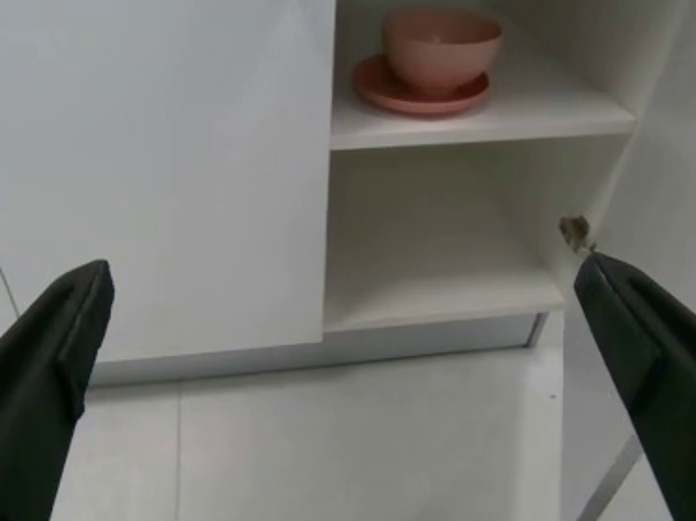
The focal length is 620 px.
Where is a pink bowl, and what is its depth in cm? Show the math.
Location: (439, 60)
Edges: (385, 51), (496, 51)
Size in the image = 496 - 385 = 111 px
True size: about 12.6 cm
Depth = focal length * true size / size in the image = 620 * 12.6 / 111 = 70.4 cm
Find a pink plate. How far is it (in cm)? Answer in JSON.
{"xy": [379, 89], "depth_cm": 73.2}
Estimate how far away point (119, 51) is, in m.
0.565
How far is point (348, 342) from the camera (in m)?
0.898
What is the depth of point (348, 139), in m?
0.677
